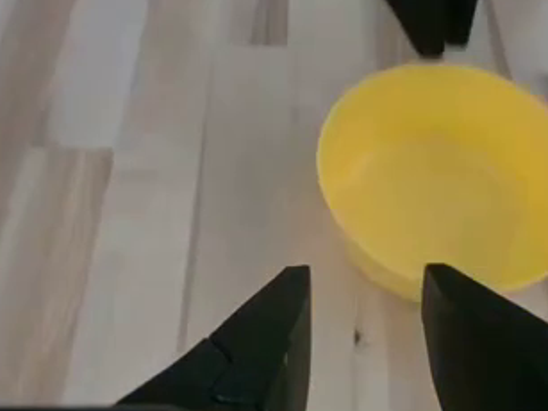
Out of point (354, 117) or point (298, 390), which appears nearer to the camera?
point (298, 390)

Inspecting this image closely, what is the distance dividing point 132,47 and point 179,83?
0.132ft

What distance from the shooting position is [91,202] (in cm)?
28.8

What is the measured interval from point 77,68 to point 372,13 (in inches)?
7.09

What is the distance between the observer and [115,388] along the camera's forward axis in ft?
0.795

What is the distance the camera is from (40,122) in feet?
1.032

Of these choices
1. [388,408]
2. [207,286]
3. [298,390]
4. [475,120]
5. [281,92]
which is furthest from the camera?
[281,92]

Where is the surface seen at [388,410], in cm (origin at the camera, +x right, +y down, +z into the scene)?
(4.7, 8.4, 23.6)

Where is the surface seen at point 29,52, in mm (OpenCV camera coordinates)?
(-140, -88, 342)

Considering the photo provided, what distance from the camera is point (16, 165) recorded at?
0.300 metres

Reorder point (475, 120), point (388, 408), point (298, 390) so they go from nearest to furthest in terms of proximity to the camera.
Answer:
point (298, 390)
point (388, 408)
point (475, 120)

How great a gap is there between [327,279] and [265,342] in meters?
0.195

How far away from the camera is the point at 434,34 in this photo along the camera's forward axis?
26.3 centimetres

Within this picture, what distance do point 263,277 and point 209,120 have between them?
9.7 cm

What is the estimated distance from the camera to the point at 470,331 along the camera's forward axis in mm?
80

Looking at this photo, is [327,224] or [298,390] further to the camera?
[327,224]

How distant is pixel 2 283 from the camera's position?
0.267 m

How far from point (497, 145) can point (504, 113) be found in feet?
0.058

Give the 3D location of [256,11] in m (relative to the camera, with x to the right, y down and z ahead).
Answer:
(-0.010, -0.121, 0.360)

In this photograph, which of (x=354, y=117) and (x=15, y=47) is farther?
(x=15, y=47)

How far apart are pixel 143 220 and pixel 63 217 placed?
0.125 feet

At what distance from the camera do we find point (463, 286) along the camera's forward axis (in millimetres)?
92

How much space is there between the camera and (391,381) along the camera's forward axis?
242mm
